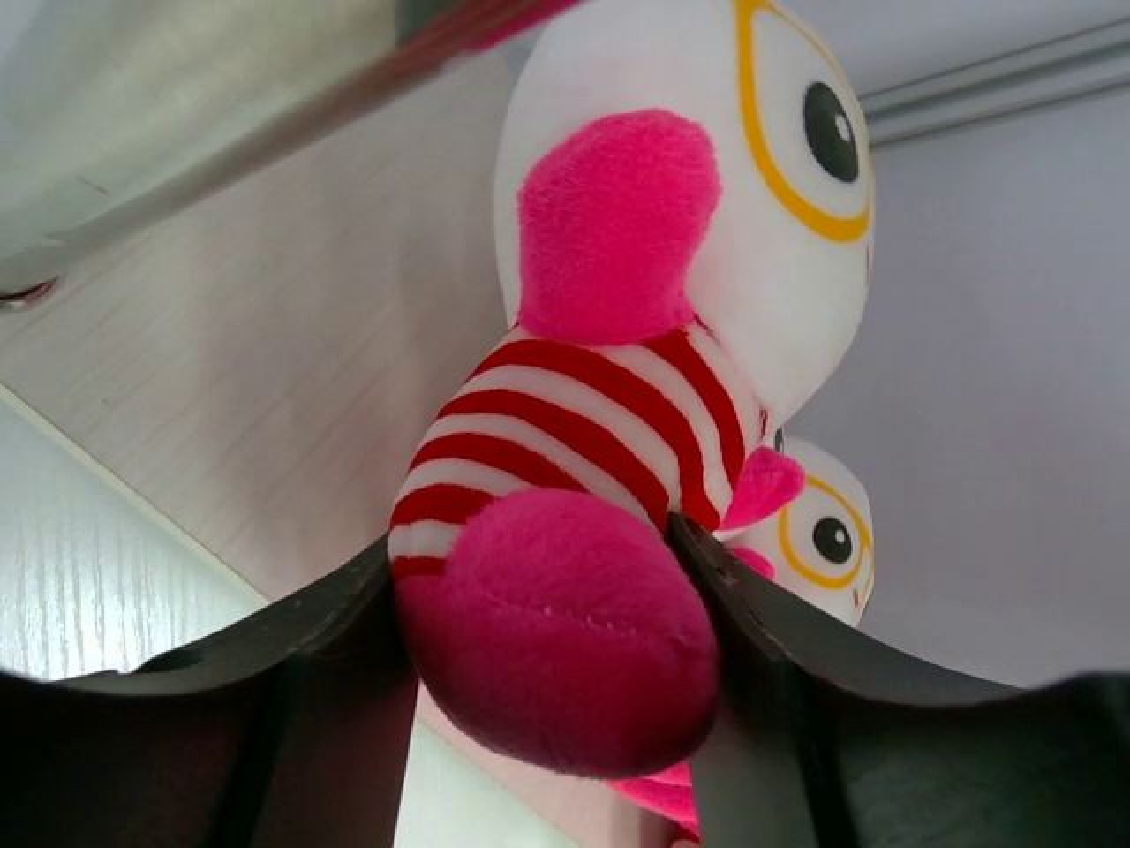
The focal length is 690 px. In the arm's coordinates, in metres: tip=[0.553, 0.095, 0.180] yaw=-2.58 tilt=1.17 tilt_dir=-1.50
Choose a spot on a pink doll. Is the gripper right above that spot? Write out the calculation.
Pink doll: pixel (684, 181)
Spot straight below the gripper: (323, 510)
Error right in the image ≈ -0.011 m, ignoring height (the point only appears right of the landing spot because of the viewpoint)
Error up in the image ≈ 0.061 m
Image right, in the arm's axes = (cos(yaw), sin(yaw)) = (cos(-2.58), sin(-2.58)) = (-0.846, -0.533)
Image up, in the arm's axes = (-sin(yaw), cos(yaw)) = (0.533, -0.846)
Move = error right × image right + error up × image up = -0.011 × (-0.846, -0.533) + 0.061 × (0.533, -0.846) = (0.042, -0.046) m
New position = tip + move = (0.553, 0.095) + (0.042, -0.046) = (0.595, 0.049) m
Length of the move = √(0.042² + (-0.046)²) = 0.062 m
Lined up (within 0.02 m)? 0.062 ≥ 0.02, so no
